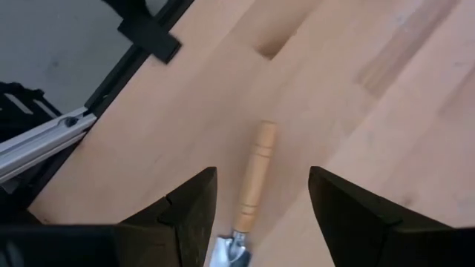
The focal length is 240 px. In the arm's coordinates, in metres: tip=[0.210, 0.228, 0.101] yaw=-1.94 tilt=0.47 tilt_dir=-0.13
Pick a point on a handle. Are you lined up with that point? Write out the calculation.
Handle: pixel (261, 178)
Spot straight below the gripper: (264, 167)
Offset right in the picture ≈ -0.003 m
Offset up in the picture ≈ -0.010 m
Picture right, in the arm's axes = (cos(yaw), sin(yaw)) = (cos(-1.94), sin(-1.94)) = (-0.361, -0.933)
Picture up, in the arm's axes = (-sin(yaw), cos(yaw)) = (0.933, -0.361)
Move = offset right × picture right + offset up × picture up = -0.003 × (-0.361, -0.933) + (-0.010) × (0.933, -0.361) = (-0.008, 0.006) m
Goal = tip + move = (0.210, 0.228) + (-0.008, 0.006) = (0.202, 0.234) m
Length of the move = √((-0.008)² + 0.006²) = 0.010 m
Lined up (within 0.02 m)? 0.010 < 0.02, so yes
